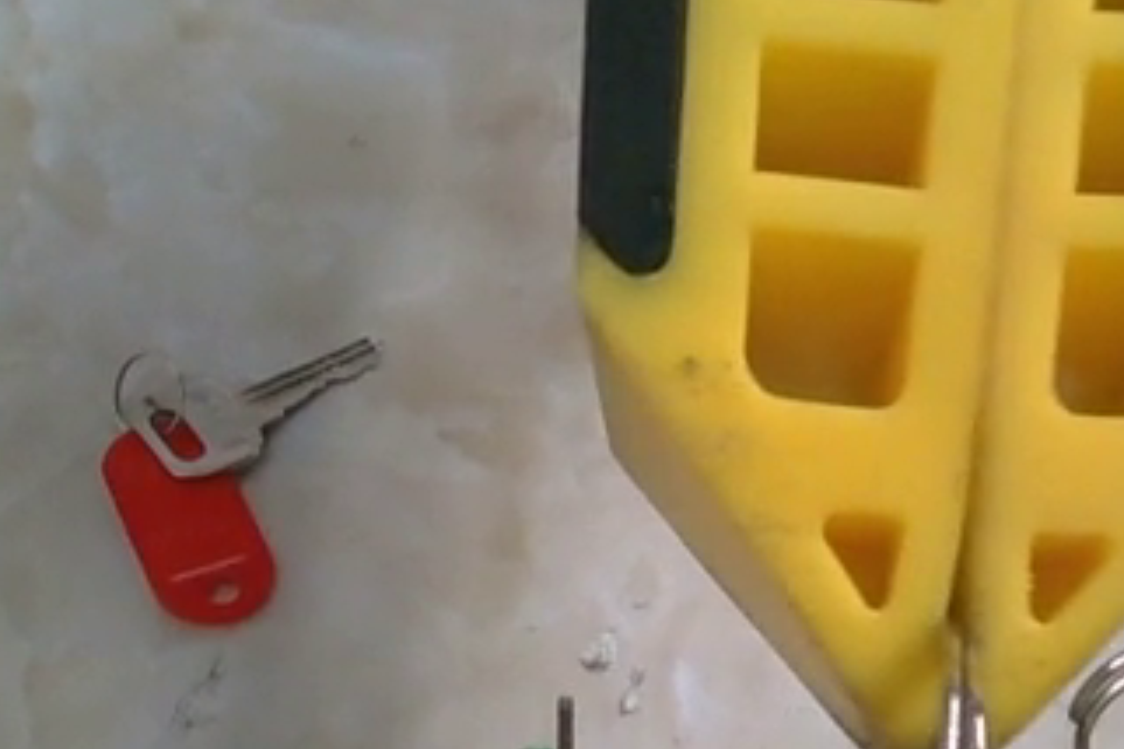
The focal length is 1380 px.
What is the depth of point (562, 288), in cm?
31.7
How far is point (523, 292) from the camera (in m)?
0.314
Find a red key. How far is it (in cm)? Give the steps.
Position in the image: (201, 544)
Edges: (136, 547), (244, 499)
Size in the image = sqrt((244 - 136)**2 + (547 - 499)**2) = 118 px
True size ~ 2.1 cm
Depth = focal length * true size / size in the image = 1380 * 2.1 / 118 = 24.6 cm
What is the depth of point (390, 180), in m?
0.328
